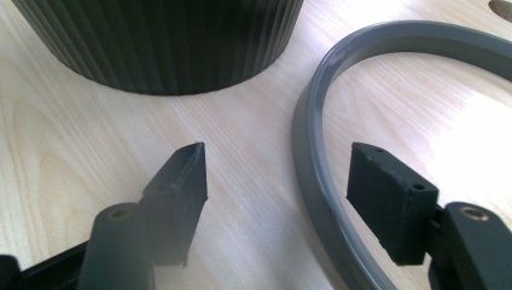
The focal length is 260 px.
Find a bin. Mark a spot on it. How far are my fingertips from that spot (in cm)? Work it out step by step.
Where the fingertips would meet: at (276, 159), depth ≈ 11.2 cm
Bin: at (163, 41), depth ≈ 13.3 cm
Ahead = object depth − fingertip depth = 13.3 − 11.2 = 2.1 cm
Right of the fingertips ≈ -5.6 cm
Down from the fingertips ≈ -5.9 cm
Straight-line distance = √(ahead² + right² + down²) = √(2.1² + (-5.6)² + (-5.9)²) = 8.4 cm
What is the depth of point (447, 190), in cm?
15.9
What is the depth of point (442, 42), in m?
0.220
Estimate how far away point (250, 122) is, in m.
0.167
